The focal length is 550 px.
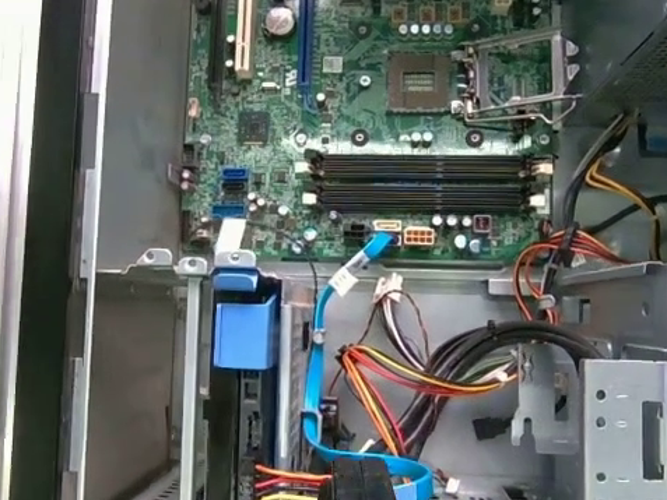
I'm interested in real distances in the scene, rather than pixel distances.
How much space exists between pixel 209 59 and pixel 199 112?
36 millimetres

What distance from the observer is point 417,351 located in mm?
334

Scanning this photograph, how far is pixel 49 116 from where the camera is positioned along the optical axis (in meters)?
0.22

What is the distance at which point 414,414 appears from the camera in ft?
0.98

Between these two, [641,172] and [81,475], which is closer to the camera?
[81,475]

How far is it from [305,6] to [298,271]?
0.583 ft

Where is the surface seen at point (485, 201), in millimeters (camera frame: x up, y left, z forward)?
(30, -96, 352)

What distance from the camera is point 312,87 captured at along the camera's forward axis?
37.6 centimetres

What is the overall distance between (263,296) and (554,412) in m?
0.18

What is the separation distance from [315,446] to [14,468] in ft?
0.43

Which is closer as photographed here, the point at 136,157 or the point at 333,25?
the point at 136,157

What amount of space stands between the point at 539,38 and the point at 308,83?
14.8cm

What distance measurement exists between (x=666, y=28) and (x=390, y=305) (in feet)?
0.66

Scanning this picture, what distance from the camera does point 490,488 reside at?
352mm

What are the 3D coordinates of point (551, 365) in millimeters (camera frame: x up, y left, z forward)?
(-64, -121, 304)

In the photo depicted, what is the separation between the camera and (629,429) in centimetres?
20.1

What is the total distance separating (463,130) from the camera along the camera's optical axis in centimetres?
36.6

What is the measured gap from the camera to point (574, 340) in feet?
0.89

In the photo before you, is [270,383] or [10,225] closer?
[270,383]

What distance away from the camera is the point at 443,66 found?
0.37m

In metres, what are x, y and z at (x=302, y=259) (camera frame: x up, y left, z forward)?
(-0.006, 0.021, 0.367)

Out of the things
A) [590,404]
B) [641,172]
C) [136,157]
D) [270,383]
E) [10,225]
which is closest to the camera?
[590,404]

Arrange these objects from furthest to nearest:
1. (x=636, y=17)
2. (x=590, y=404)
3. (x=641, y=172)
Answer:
1. (x=641, y=172)
2. (x=636, y=17)
3. (x=590, y=404)
